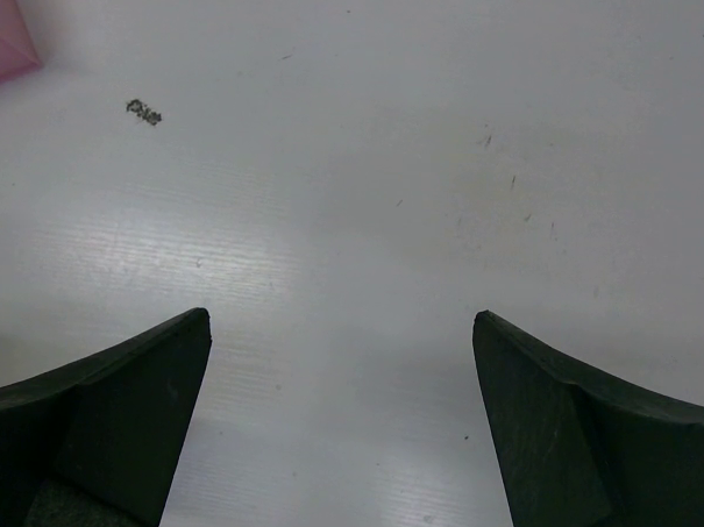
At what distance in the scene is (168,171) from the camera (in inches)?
13.44

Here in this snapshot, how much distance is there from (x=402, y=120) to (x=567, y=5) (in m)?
0.16

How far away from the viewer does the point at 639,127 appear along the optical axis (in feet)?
1.13

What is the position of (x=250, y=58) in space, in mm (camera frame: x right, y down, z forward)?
(-77, -157, 348)

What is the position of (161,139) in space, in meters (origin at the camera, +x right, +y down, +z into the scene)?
(-0.144, -0.094, 0.343)

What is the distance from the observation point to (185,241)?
0.34m

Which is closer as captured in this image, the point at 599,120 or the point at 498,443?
the point at 498,443

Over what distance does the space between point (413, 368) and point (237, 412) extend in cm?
13.1

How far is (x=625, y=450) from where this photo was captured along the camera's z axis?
6.4 cm

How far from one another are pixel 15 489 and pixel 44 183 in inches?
13.40

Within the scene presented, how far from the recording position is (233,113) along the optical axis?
1.131 ft

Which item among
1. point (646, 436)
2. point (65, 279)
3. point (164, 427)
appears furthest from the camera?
point (65, 279)

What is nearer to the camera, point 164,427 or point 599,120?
point 164,427

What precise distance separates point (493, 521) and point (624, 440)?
31.2 cm

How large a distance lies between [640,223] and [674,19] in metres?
0.17

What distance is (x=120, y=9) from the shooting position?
0.35 meters

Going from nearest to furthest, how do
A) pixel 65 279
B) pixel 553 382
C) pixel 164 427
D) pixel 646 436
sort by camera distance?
pixel 646 436 < pixel 553 382 < pixel 164 427 < pixel 65 279

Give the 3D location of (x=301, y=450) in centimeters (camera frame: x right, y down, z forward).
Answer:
(-3.6, 13.4, 32.7)

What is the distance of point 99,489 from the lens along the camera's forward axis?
3.46 inches

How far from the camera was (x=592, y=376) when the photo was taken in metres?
0.09

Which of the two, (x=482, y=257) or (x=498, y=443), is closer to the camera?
(x=498, y=443)

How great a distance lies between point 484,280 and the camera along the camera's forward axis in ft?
1.10

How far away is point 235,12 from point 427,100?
0.537 ft
